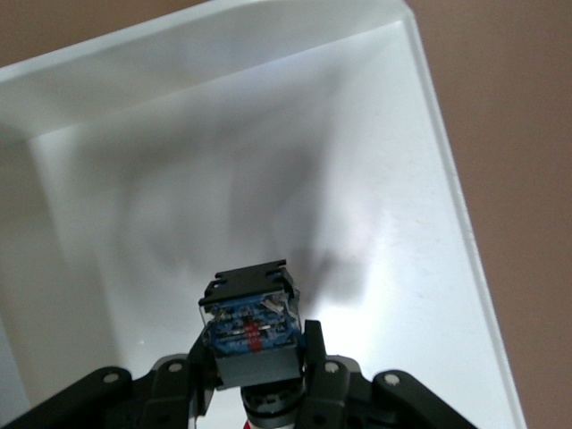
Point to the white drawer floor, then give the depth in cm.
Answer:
(268, 178), 19.0 cm

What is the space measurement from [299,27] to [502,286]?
291mm

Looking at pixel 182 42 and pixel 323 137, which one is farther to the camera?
pixel 323 137

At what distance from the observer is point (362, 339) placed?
0.193 m

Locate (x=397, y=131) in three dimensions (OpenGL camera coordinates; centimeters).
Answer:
(5.9, 4.5, -18.6)

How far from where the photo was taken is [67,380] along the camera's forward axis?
19.6 centimetres

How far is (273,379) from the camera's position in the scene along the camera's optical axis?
0.133 meters

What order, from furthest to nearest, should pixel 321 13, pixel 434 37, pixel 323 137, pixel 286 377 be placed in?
pixel 434 37 → pixel 323 137 → pixel 321 13 → pixel 286 377

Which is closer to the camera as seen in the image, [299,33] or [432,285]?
[299,33]

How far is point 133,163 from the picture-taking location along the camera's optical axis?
0.191 m

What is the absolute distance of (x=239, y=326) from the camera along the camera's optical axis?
0.426 ft

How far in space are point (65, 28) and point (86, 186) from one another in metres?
0.131

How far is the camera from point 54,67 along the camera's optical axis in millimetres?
139

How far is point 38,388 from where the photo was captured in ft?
0.640

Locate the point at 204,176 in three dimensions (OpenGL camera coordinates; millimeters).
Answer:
(-46, 22, -190)

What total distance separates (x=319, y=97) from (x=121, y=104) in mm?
106

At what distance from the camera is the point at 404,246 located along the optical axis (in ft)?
0.622

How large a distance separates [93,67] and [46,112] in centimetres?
4.4
